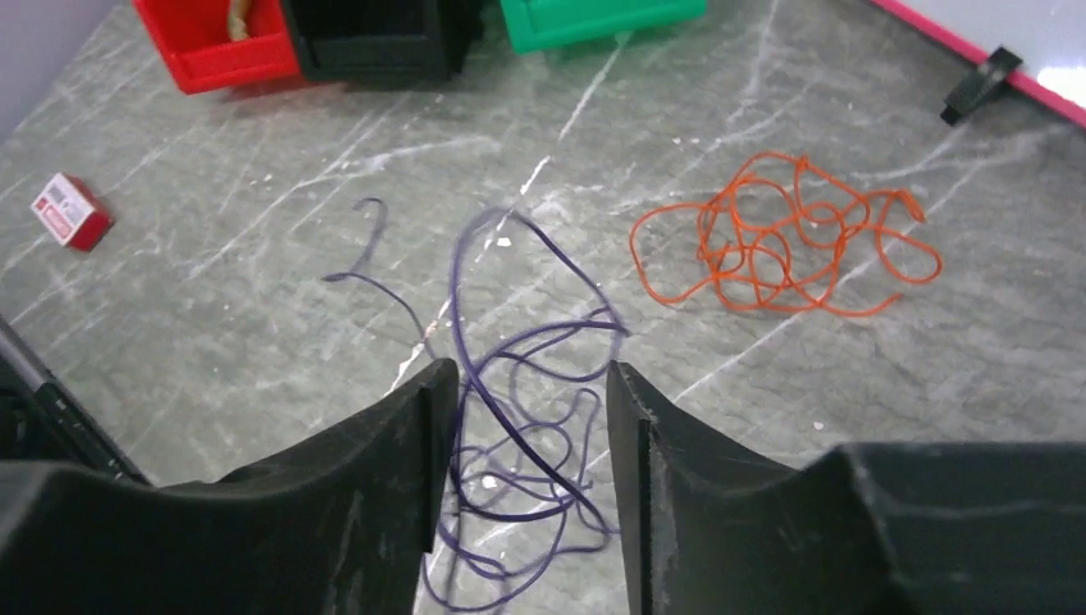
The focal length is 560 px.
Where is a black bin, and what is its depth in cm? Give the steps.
Position in the image: (360, 37)
Opposite edges: (293, 40), (471, 40)
Span in the image = 471 - 293 = 178 px
True span ≈ 12.2 cm
Distance from the camera = focal length · true span / span in the image = 560 · 12.2 / 178 = 38.4 cm
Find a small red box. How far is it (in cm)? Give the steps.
Position in the image: (77, 221)
Opposite edges: (52, 233), (91, 193)
Span in the image = √((91 - 52)² + (233 - 193)²) = 56 px
True span ≈ 4.4 cm
Distance from the camera = focal length · true span / span in the image = 560 · 4.4 / 56 = 44.0 cm
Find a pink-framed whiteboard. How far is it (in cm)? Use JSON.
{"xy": [1039, 26], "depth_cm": 26.0}
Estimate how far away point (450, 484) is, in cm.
30.9
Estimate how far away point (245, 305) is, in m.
0.386
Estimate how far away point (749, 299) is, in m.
0.296
